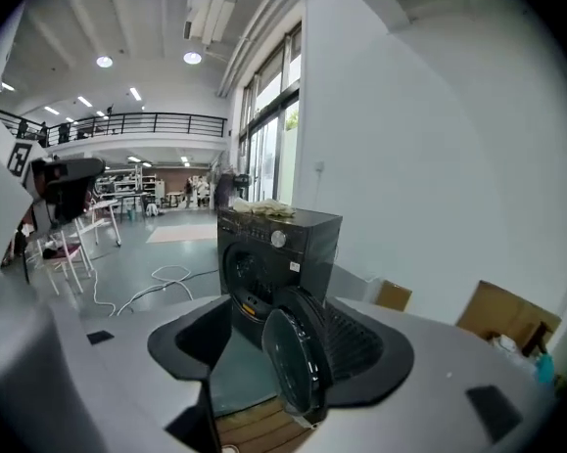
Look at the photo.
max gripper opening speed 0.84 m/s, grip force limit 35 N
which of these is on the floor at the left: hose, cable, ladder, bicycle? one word Cable
The machine at pixel (272, 254) is less than 3.5 feet from camera, true? Answer yes or no. Yes
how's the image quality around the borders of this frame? The edges are blurry and darkened at the corners, with wide-angle distortion.
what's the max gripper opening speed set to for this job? The max gripper opening speed is set to 0.84 m/s.
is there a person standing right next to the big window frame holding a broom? No, nobody with a broom is visible by the window.
